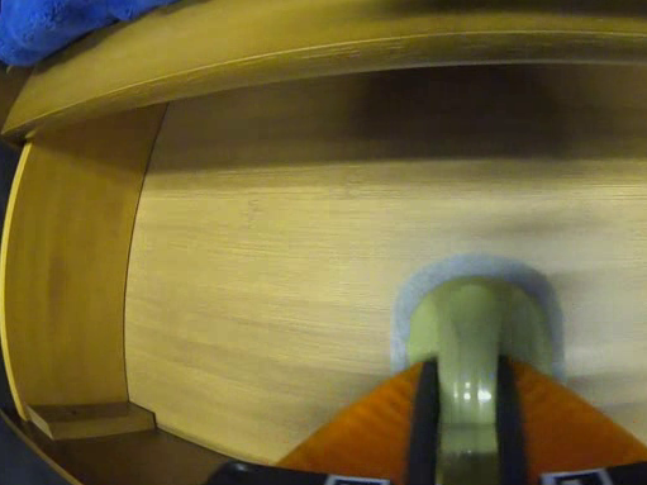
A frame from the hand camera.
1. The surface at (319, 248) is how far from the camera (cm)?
The surface at (319, 248) sits about 21.1 centimeters away.
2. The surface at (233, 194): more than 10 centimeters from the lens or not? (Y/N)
Y
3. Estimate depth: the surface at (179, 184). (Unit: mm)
I'd say 267 millimeters.
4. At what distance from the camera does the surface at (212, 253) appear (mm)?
The depth is 240 millimeters.
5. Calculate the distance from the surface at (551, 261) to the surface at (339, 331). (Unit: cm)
Just about 10.6 centimeters.
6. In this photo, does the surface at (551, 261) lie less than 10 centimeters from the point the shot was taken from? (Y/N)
N
